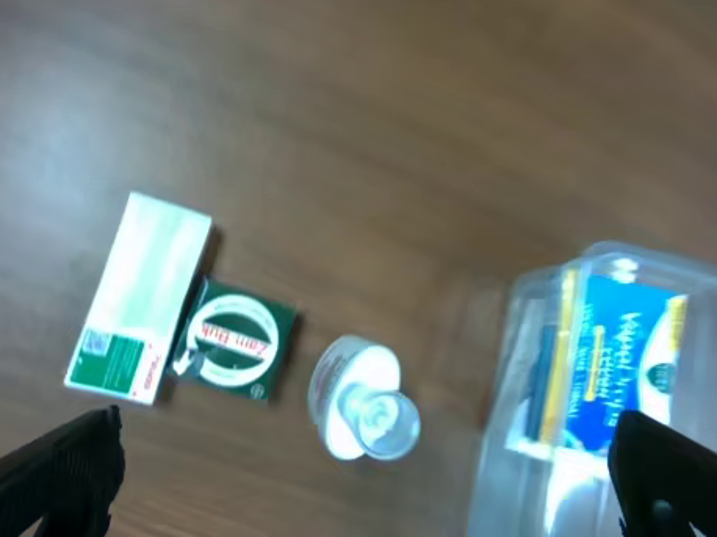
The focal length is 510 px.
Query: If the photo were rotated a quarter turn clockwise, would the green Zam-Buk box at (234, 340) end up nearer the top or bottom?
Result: top
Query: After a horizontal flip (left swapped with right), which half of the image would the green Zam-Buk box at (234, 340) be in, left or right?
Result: right
